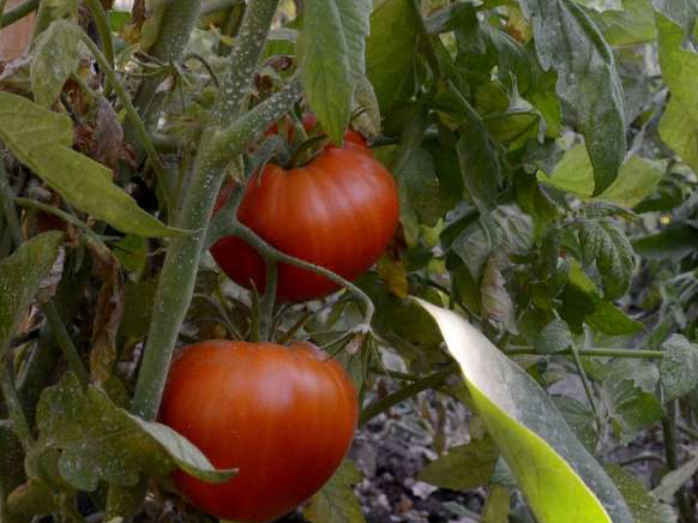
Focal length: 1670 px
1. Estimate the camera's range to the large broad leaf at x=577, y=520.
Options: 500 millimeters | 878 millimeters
500 millimeters
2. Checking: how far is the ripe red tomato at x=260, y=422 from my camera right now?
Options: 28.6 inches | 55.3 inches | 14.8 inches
28.6 inches
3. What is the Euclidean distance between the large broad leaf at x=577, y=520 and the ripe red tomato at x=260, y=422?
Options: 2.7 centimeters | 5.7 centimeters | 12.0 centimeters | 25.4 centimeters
25.4 centimeters
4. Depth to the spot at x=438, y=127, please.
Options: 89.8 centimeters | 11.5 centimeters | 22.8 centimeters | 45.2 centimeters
89.8 centimeters
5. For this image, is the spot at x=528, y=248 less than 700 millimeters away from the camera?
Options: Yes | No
No
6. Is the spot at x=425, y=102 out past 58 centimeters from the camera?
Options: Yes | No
Yes
